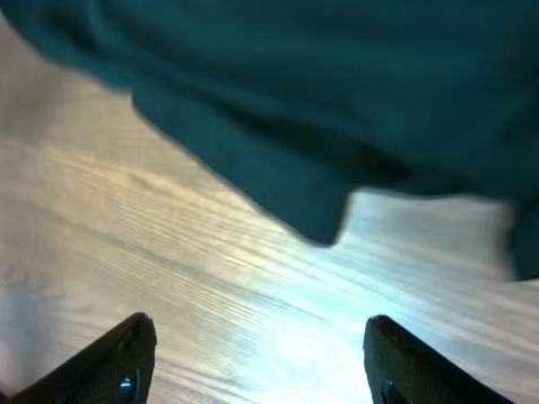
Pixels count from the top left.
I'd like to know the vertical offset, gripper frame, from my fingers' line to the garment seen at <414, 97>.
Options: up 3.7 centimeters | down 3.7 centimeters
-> up 3.7 centimeters
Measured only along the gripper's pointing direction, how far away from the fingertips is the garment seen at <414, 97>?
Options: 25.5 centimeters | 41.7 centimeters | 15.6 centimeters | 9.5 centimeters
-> 15.6 centimeters
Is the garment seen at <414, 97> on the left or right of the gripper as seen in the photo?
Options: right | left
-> right
